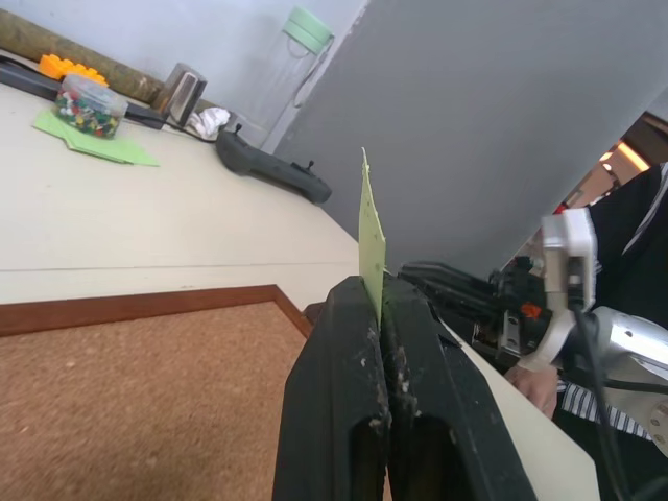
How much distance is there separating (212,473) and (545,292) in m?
0.23

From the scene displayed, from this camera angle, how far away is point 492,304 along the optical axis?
0.30m

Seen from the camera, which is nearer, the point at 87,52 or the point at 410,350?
the point at 410,350

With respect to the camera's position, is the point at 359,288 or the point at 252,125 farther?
the point at 252,125

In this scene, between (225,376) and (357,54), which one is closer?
(225,376)

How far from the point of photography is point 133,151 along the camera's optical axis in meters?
0.48

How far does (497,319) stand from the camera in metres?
0.30

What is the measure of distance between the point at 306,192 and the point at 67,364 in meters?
0.62

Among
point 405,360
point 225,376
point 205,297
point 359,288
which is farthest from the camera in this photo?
point 205,297

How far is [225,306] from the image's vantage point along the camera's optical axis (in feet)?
0.97

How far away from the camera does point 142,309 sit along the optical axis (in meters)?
0.24

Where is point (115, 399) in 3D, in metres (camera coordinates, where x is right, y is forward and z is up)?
(-0.101, 0.187, -0.066)

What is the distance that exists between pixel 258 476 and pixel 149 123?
1.756 feet

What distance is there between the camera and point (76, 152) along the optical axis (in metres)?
0.39

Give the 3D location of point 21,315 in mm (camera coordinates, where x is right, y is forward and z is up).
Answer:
(-148, 192, -29)

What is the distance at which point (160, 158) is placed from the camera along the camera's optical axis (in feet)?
1.68

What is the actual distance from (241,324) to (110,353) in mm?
97

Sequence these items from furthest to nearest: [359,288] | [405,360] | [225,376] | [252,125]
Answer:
[252,125] → [225,376] → [359,288] → [405,360]

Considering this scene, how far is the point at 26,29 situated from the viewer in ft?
1.65

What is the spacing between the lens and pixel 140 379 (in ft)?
0.67

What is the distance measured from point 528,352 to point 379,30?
31.71 inches

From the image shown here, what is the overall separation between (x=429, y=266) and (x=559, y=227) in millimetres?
97

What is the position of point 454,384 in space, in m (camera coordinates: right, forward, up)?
(0.018, 0.062, -0.020)
